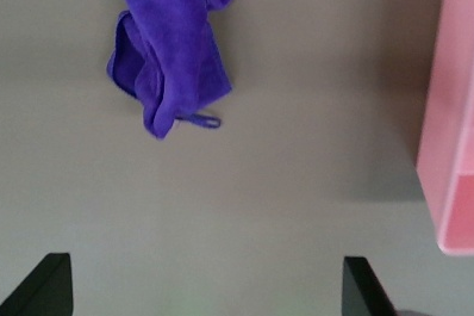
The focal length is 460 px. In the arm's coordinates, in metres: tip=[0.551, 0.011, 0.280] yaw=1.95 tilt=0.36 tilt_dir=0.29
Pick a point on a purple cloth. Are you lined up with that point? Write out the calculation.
Purple cloth: pixel (170, 47)
Spot straight below the gripper: (237, 21)
Gap right in the image ≈ -0.049 m
Gap up in the image ≈ 0.000 m
Image right, in the arm's axes = (cos(yaw), sin(yaw)) = (cos(1.95), sin(1.95)) = (-0.370, 0.929)
Image up, in the arm's axes = (-sin(yaw), cos(yaw)) = (-0.929, -0.370)
Move = gap right · image right + gap up · image up = -0.049 · (-0.370, 0.929) + 0.000 · (-0.929, -0.370) = (0.018, -0.046) m
Target = tip + move = (0.551, 0.011) + (0.018, -0.046) = (0.569, -0.035) m
Length of the move = √(0.018² + (-0.046)²) = 0.049 m
Lined up (within 0.02 m)? 0.049 ≥ 0.02, so no
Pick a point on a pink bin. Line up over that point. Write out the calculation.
Pink bin: pixel (455, 107)
Spot straight below the gripper: (237, 21)
Gap right in the image ≈ 0.175 m
Gap up in the image ≈ -0.047 m
Image right, in the arm's axes = (cos(yaw), sin(yaw)) = (cos(1.95), sin(1.95)) = (-0.370, 0.929)
Image up, in the arm's axes = (-sin(yaw), cos(yaw)) = (-0.929, -0.370)
Move = gap right · image right + gap up · image up = 0.175 · (-0.370, 0.929) + (-0.047) · (-0.929, -0.370) = (-0.021, 0.180) m
Target = tip + move = (0.551, 0.011) + (-0.021, 0.180) = (0.530, 0.191) m
Length of the move = √((-0.021)² + 0.180²) = 0.181 m
Lined up before moving (within 0.02 m)? 0.181 ≥ 0.02, so no
